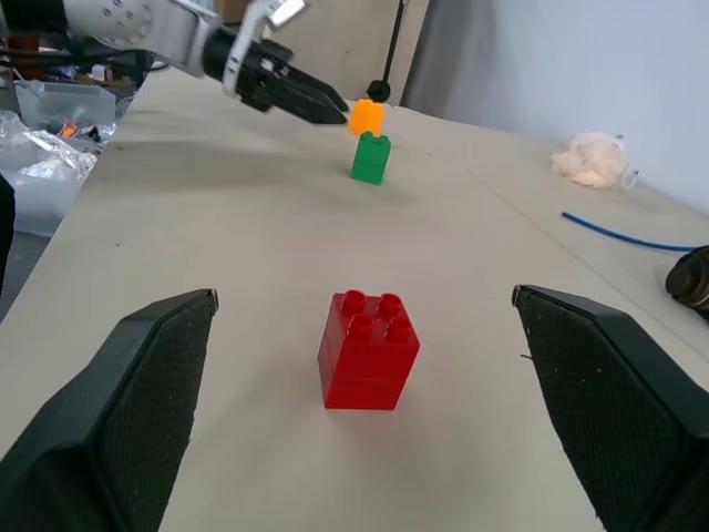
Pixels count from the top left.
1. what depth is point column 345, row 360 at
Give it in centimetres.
Maybe 17.1 centimetres.
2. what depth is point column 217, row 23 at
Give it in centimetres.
Maybe 37.0 centimetres.
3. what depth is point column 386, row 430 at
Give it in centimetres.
Maybe 17.9 centimetres.
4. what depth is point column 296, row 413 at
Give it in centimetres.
Maybe 17.5 centimetres.
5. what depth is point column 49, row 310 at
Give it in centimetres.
Maybe 19.4 centimetres.
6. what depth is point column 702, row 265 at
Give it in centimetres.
Maybe 34.8 centimetres.
